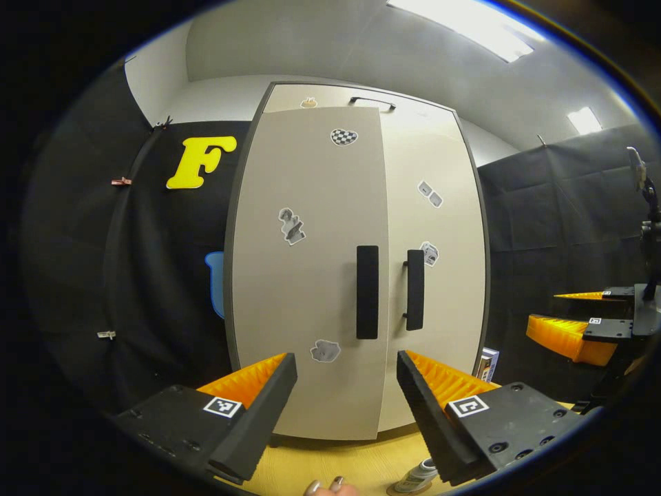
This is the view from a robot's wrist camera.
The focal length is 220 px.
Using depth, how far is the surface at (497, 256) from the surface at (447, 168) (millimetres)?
1069 mm.

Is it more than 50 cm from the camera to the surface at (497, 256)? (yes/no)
Yes.

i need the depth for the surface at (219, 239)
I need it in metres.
0.797 m.

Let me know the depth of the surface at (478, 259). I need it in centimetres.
38.1 cm.

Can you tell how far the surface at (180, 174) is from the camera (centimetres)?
73.8 cm.

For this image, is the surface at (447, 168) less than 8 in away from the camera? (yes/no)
No.

